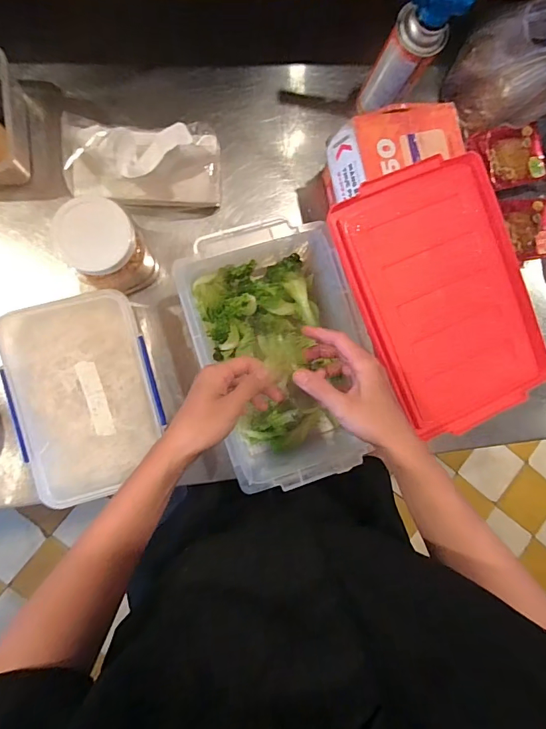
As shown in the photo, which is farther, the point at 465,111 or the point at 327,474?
the point at 465,111

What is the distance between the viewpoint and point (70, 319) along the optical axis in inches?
21.55

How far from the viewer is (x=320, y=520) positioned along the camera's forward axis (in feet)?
1.53

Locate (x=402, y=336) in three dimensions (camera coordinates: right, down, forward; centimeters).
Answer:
(16.1, -3.5, 51.8)

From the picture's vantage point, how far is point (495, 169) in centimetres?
65.8

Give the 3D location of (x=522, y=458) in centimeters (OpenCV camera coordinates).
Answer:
(101.5, 38.3, 169.5)

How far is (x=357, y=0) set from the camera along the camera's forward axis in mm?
826

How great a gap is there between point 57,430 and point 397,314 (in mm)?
454

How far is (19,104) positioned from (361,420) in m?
0.64

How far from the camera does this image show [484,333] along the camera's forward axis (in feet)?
1.76

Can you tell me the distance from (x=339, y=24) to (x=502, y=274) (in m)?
0.71

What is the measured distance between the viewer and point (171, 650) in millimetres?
300

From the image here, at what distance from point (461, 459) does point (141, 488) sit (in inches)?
62.55

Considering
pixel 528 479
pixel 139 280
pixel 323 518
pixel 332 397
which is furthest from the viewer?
pixel 528 479

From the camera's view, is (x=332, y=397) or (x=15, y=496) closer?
(x=332, y=397)

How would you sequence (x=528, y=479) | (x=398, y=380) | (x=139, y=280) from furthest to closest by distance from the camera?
(x=528, y=479) → (x=139, y=280) → (x=398, y=380)

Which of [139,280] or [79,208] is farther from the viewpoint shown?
[139,280]

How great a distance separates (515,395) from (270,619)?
40.8 centimetres

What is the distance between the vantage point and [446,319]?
20.89 inches

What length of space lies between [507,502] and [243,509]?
158.0cm

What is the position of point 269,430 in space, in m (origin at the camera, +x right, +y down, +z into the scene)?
(-0.005, 0.096, 0.622)

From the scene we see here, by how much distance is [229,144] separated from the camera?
653 mm

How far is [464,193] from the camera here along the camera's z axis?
51.8 centimetres
